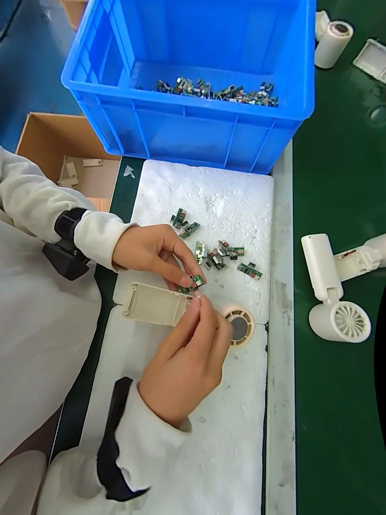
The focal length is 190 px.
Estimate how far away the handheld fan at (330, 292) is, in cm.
29.7
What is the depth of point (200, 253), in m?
0.310
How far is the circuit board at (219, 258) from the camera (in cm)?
31.0
